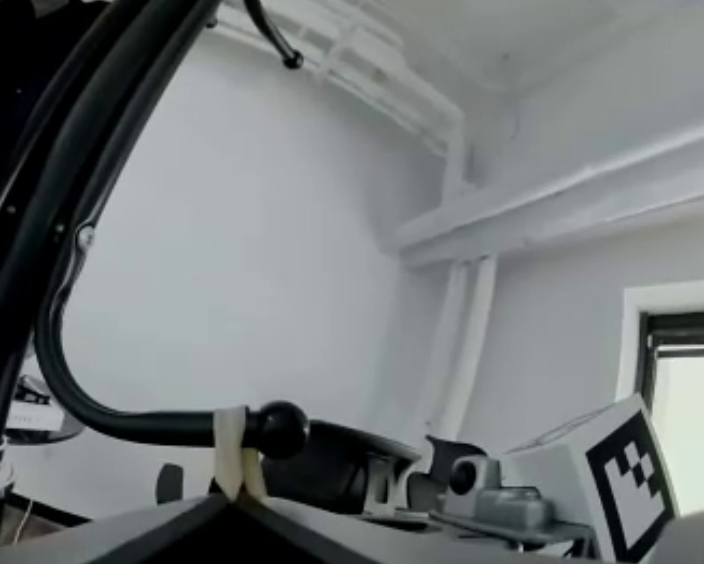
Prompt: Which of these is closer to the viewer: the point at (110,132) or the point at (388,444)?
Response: The point at (110,132).

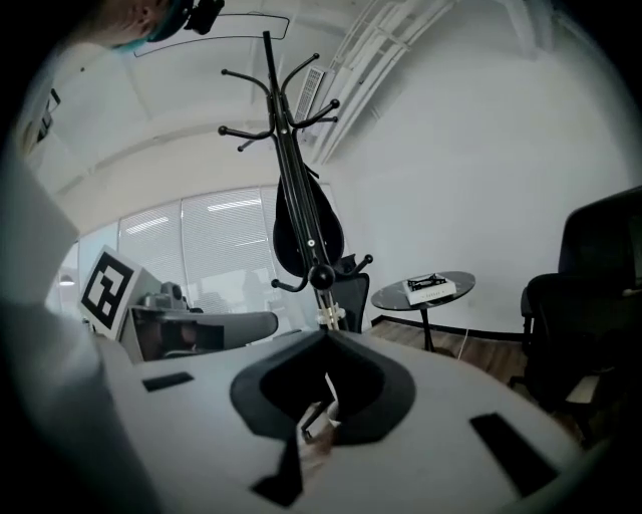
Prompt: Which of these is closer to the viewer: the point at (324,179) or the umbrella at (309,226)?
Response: The umbrella at (309,226).

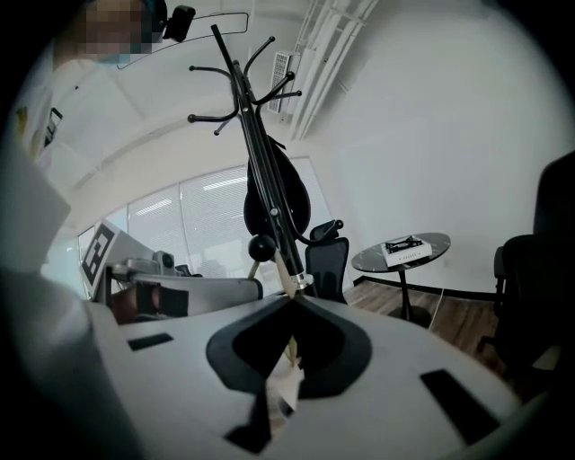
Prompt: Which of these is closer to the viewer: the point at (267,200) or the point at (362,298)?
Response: The point at (267,200).

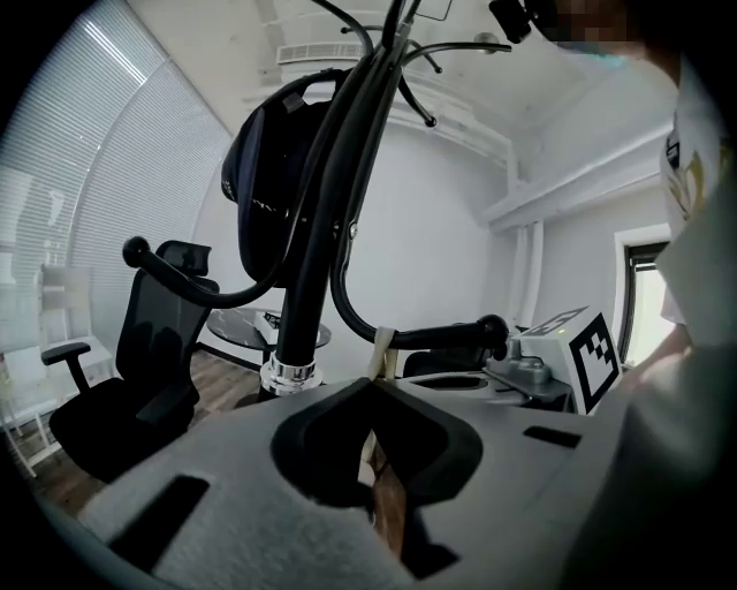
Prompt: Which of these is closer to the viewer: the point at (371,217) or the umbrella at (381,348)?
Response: The umbrella at (381,348).

